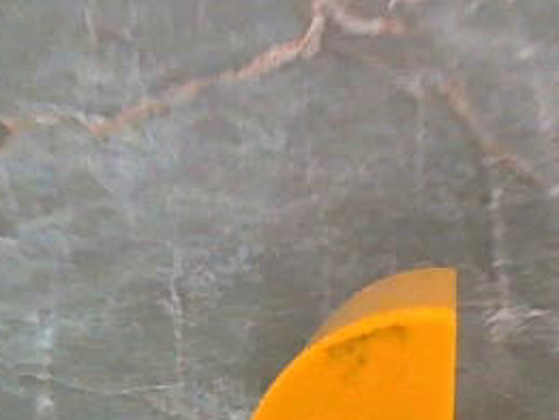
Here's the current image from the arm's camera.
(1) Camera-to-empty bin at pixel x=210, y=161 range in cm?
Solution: I can't see the empty bin here.
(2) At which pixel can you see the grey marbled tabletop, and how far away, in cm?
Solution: x=285, y=13, 13.0 centimeters
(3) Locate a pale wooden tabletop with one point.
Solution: No pale wooden tabletop in view, so I can't say.
